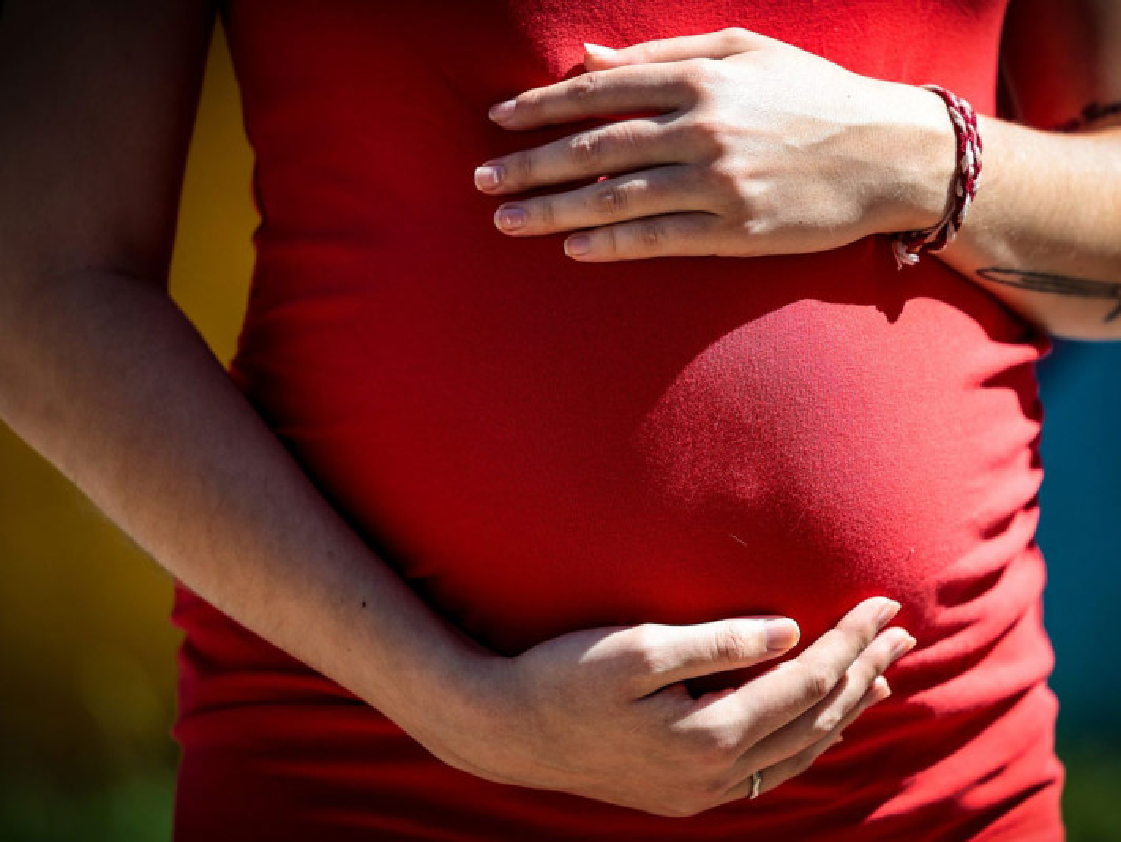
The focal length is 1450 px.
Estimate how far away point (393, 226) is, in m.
0.493
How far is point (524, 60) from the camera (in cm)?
48.8
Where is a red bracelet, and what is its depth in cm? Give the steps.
Location: (959, 185)
Edges: (914, 264), (973, 108)
Size in the image = sqrt((973 - 914)**2 + (264 - 108)**2) = 167 px
Physical size ~ 6.0 cm
Depth = focal length * physical size / size in the image = 1450 * 6.0 / 167 = 52.1 cm
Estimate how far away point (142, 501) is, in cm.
48.6
